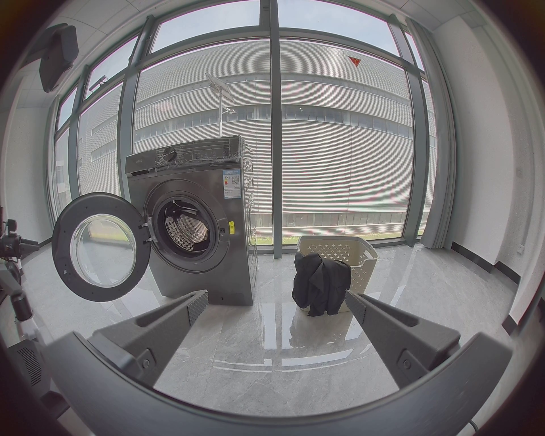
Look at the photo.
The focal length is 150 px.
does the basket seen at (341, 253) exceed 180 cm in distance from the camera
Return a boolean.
False

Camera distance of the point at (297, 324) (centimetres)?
63 cm.

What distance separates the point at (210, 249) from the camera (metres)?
0.62 m.

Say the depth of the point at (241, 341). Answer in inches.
21 in.

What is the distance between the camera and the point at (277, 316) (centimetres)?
68 cm.

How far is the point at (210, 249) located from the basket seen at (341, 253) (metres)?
0.71 m.

